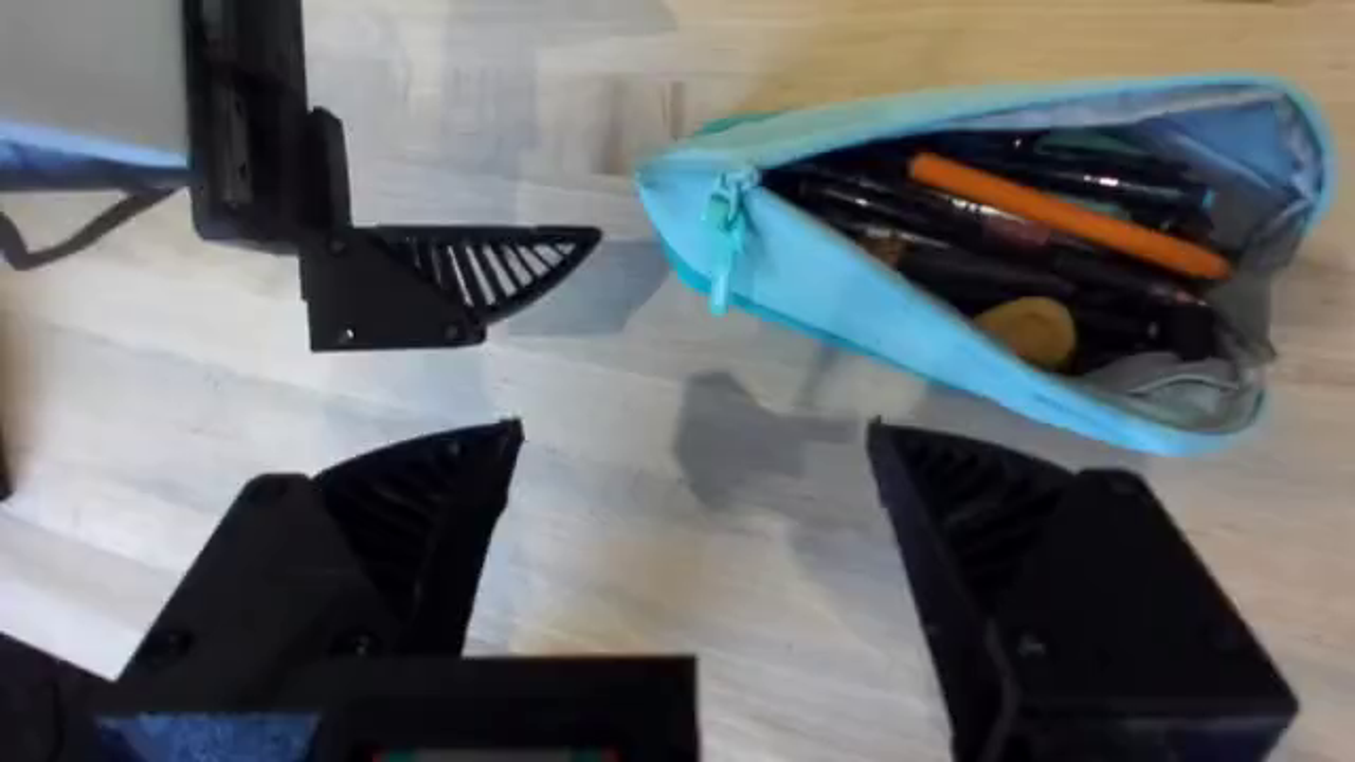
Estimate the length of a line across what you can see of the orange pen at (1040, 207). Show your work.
True size ≈ 11.2 cm
Opposite edges: (912, 163), (1228, 273)
Apparent size = √((1228 - 912)² + (273 - 163)²) = 335 px
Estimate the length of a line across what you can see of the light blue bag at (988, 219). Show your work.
True size ≈ 9.8 cm
Opposite edges: (982, 87), (997, 400)
Apparent size = √((997 - 982)² + (400 - 87)²) = 313 px
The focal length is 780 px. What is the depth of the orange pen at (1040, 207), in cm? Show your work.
Depth = focal length · true size / apparent size = 780 · 11.2 / 335 = 26.1 cm
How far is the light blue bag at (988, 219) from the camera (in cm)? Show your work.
Depth = focal length · true size / apparent size = 780 · 9.8 / 313 = 24.4 cm
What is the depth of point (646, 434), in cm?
37.4
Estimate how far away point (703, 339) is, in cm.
36.2
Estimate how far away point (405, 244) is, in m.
0.265
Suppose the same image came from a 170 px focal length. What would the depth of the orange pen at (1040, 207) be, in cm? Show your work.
Depth = focal length · true size / apparent size = 170 · 11.2 / 335 = 5.7 cm
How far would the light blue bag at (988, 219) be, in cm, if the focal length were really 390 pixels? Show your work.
Depth = focal length · true size / apparent size = 390 · 9.8 / 313 = 12.2 cm
